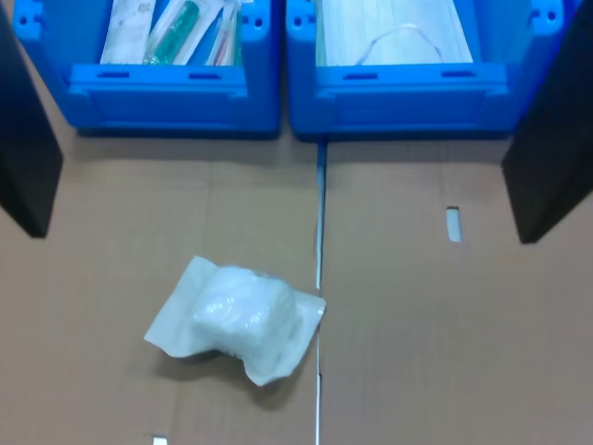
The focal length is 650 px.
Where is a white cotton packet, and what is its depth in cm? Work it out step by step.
Position in the image: (234, 311)
Edges: (169, 299), (307, 345)
Size in the image = √((307 − 169)² + (345 − 299)²) = 145 px
True size ≈ 8.2 cm
Depth = focal length × true size ÷ size in the image = 650 × 8.2 ÷ 145 = 36.8 cm
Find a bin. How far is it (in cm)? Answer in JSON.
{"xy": [192, 99], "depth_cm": 42.3}
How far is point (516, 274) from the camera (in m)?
0.384
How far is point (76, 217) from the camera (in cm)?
43.0
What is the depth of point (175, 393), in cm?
35.3
